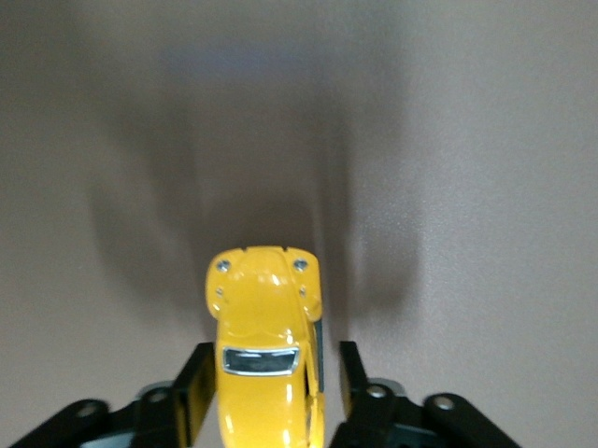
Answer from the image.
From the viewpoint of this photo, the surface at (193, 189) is 15.4 centimeters away.
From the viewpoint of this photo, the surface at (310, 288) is 13.0 centimeters away.
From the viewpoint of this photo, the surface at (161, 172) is 15.3 centimeters away.
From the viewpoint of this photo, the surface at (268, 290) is 12.5 centimeters away.
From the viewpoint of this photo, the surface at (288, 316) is 12.5 centimeters away.
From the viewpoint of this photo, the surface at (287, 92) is 14.2 centimeters away.
